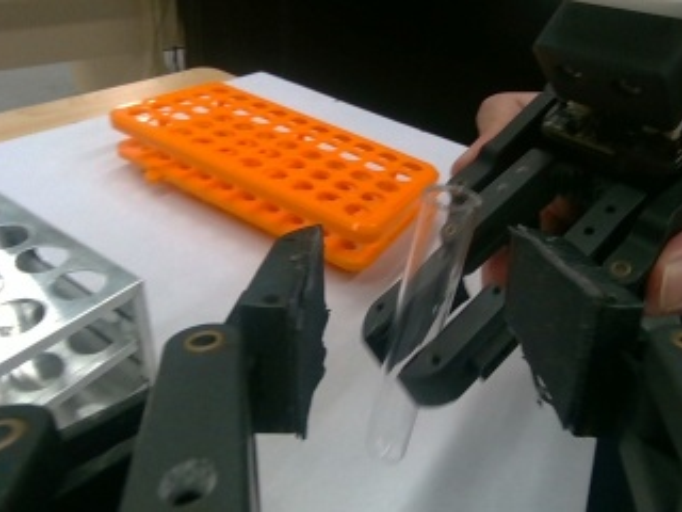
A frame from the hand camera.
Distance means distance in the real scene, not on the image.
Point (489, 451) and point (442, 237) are 16 cm apart.
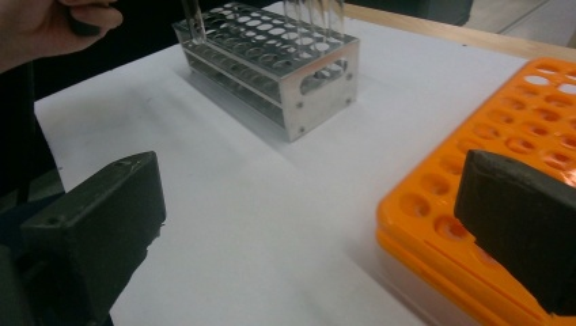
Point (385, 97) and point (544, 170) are 18 cm apart.
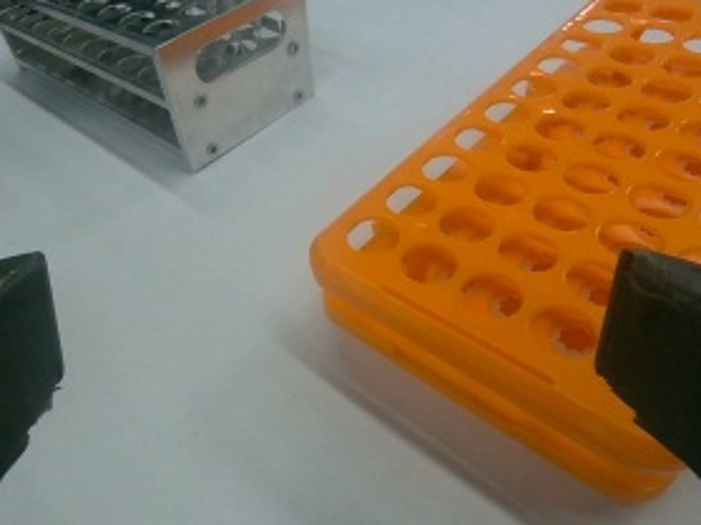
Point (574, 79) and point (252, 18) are 16 cm apart.
